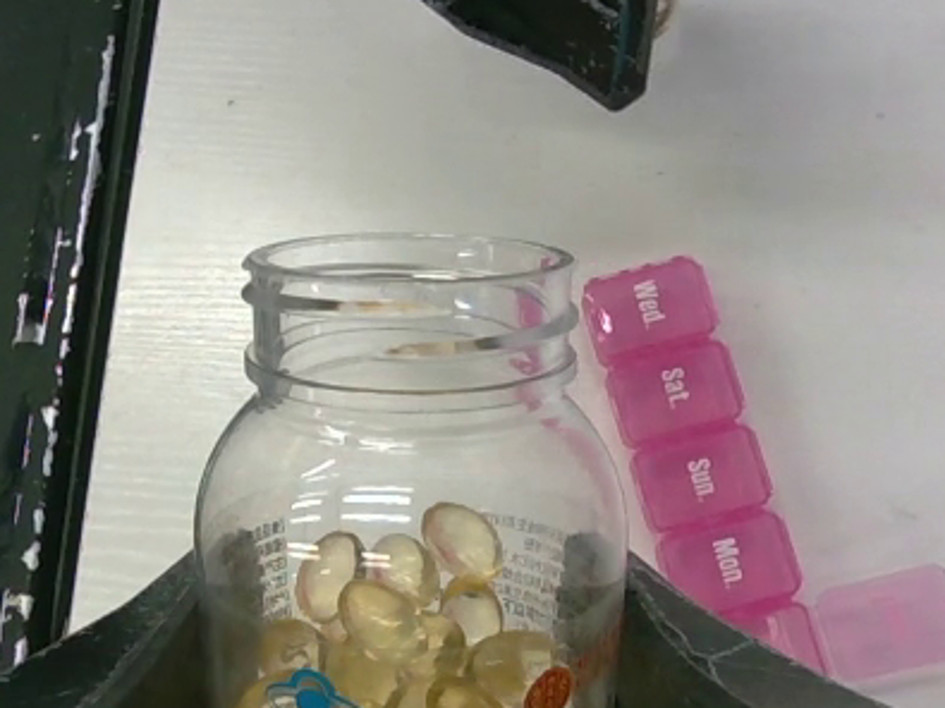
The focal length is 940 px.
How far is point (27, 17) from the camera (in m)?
0.355
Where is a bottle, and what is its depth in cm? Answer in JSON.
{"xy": [412, 527], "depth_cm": 9.5}
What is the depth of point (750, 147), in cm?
33.0
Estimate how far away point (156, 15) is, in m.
0.355
